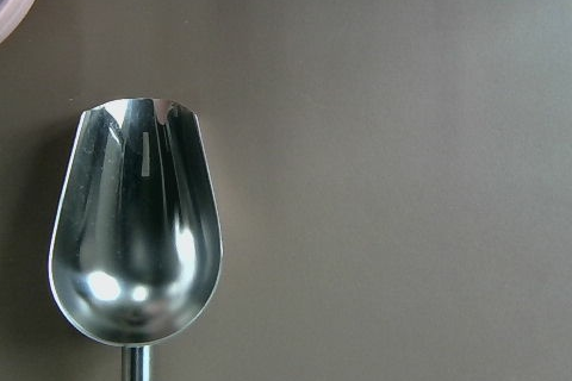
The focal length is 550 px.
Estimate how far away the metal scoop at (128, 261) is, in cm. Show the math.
True span ≈ 9.7 cm
Endpoints: (51, 245), (215, 281)
Apparent span = sqrt((215 - 51)^2 + (281 - 245)^2) = 168 px
Depth = focal length * true span / apparent span = 550 * 9.7 / 168 = 31.8 cm
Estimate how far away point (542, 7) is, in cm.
38.8
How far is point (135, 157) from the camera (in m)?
0.34
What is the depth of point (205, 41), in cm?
36.6
